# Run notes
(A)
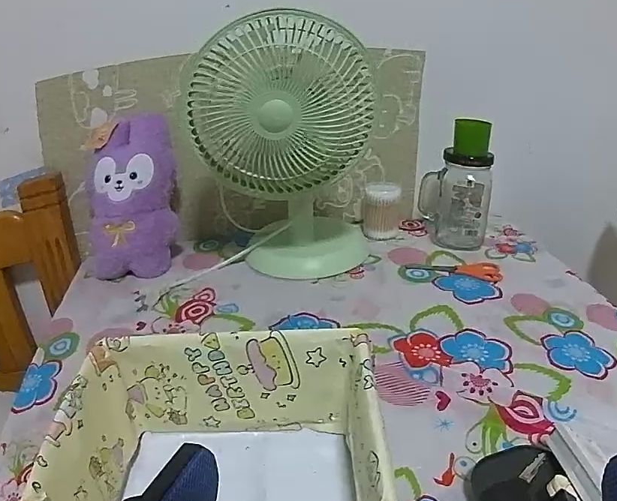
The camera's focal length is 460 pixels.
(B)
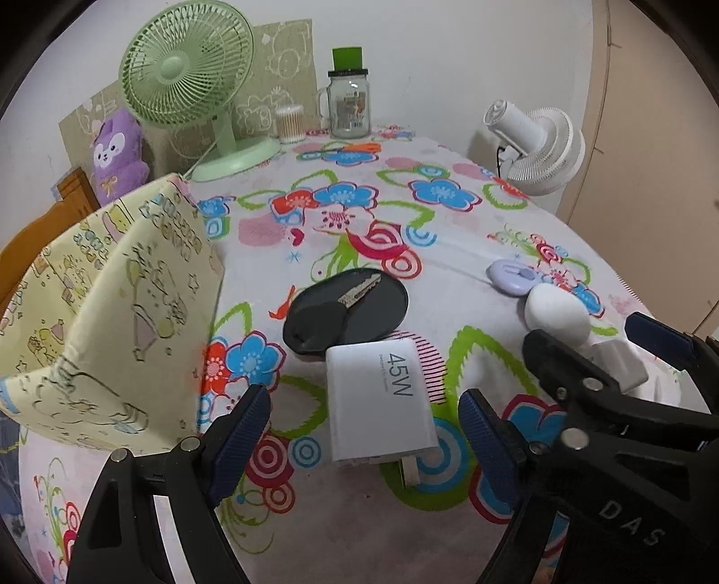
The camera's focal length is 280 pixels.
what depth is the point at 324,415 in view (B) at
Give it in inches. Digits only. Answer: 5.4
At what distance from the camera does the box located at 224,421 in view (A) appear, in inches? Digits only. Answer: 12.8
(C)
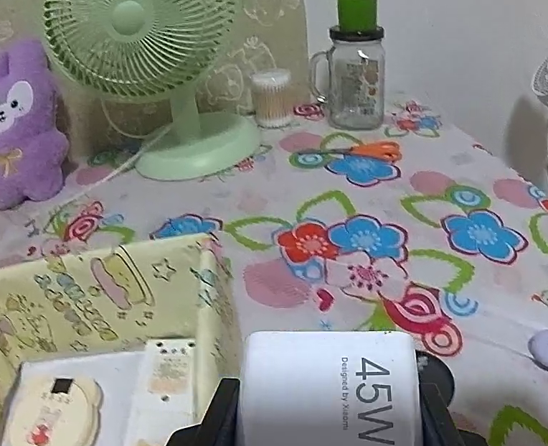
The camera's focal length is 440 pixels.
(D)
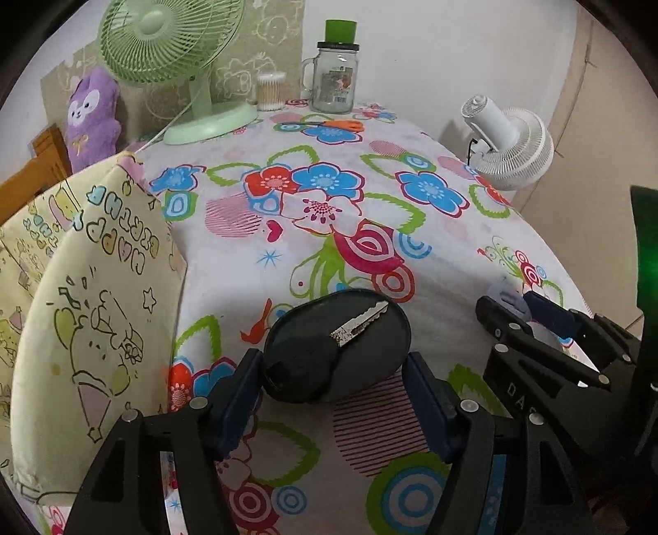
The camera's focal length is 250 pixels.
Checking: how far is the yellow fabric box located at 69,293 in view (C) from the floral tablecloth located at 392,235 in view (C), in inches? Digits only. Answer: 10.9
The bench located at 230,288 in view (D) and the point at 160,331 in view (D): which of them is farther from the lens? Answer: bench located at 230,288 in view (D)
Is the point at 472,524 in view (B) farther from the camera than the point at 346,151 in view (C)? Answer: No
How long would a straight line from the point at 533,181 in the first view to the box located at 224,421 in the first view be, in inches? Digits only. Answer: 27.6
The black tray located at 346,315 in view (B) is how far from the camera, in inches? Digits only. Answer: 6.0
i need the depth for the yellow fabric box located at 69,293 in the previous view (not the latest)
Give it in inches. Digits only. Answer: 10.5
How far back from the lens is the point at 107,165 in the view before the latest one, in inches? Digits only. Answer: 23.4
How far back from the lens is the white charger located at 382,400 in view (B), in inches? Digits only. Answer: 4.6
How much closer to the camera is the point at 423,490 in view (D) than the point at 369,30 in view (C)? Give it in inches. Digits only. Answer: 16.8
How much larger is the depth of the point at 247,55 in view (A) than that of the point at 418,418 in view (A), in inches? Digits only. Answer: 3.9
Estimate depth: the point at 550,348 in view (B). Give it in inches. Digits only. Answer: 3.5
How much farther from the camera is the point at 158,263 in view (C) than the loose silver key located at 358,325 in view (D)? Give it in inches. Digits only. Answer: 5.5
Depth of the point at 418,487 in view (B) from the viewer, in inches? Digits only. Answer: 4.4
